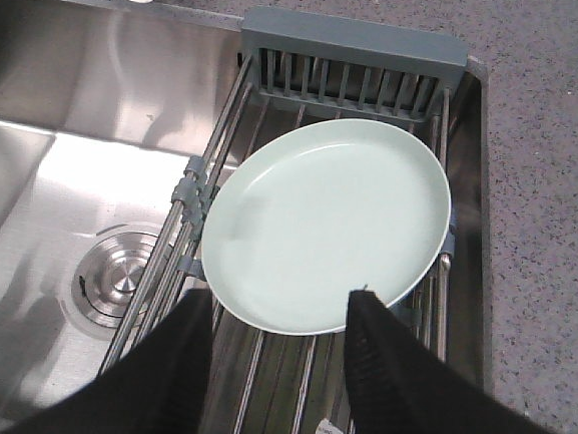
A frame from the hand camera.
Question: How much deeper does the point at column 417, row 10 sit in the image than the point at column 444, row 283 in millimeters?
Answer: 146

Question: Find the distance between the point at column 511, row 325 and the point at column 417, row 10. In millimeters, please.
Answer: 296

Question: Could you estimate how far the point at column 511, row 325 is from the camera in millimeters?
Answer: 283

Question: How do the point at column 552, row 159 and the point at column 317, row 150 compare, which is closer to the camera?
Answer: point at column 552, row 159

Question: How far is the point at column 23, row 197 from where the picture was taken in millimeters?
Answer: 577

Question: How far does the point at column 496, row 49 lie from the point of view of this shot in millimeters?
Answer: 420

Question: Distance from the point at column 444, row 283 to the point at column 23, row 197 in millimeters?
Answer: 493

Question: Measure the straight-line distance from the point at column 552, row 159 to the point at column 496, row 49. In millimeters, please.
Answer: 122

